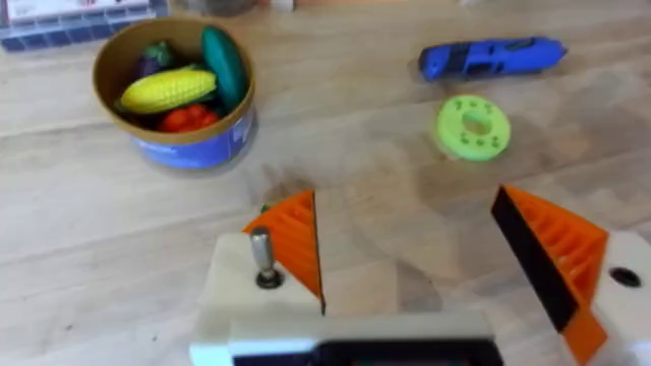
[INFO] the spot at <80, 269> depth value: 344 mm
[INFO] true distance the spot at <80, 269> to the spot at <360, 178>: 294 mm
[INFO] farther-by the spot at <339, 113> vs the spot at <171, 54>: 85 mm
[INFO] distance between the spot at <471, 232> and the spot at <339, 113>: 210 mm
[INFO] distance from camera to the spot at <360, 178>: 425 mm
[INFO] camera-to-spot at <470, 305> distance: 375 mm
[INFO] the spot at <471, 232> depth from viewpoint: 412 mm
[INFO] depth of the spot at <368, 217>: 404 mm
